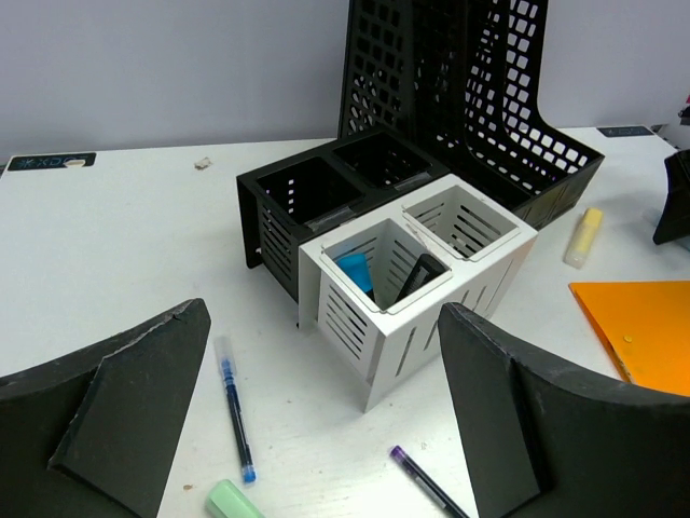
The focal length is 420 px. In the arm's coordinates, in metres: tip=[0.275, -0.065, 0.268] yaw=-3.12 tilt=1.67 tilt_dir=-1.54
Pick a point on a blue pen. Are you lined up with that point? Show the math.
Blue pen: at (223, 351)
Going straight down, the gripper lands at: (302, 512)
Offset right in the image ≈ -0.087 m
Offset up in the image ≈ 0.140 m
Image right, in the arm's axes = (cos(yaw), sin(yaw)) = (cos(-3.12), sin(-3.12)) = (-1.000, -0.022)
Image up, in the arm's axes = (-sin(yaw), cos(yaw)) = (0.022, -1.000)
Move = offset right · image right + offset up · image up = -0.087 · (-1.000, -0.022) + 0.140 · (0.022, -1.000) = (0.090, -0.138) m
Goal = tip + move = (0.275, -0.065) + (0.090, -0.138) = (0.365, -0.203) m
Distance to move = √(0.090² + (-0.138)²) = 0.165 m
Lined up (within 0.02 m)? 0.165 ≥ 0.02, so no
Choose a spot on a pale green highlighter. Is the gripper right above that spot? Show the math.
Pale green highlighter: at (226, 502)
Going straight down, the gripper lands at: (302, 512)
Offset right in the image ≈ -0.058 m
Offset up in the image ≈ 0.002 m
Image right, in the arm's axes = (cos(yaw), sin(yaw)) = (cos(-3.12), sin(-3.12)) = (-1.000, -0.022)
Image up, in the arm's axes = (-sin(yaw), cos(yaw)) = (0.022, -1.000)
Move = offset right · image right + offset up · image up = -0.058 · (-1.000, -0.022) + 0.002 · (0.022, -1.000) = (0.058, -0.001) m
Goal = tip + move = (0.275, -0.065) + (0.058, -0.001) = (0.333, -0.066) m
Distance to move = √(0.058² + (-0.001)²) = 0.058 m
Lined up (within 0.02 m)? 0.058 ≥ 0.02, so no
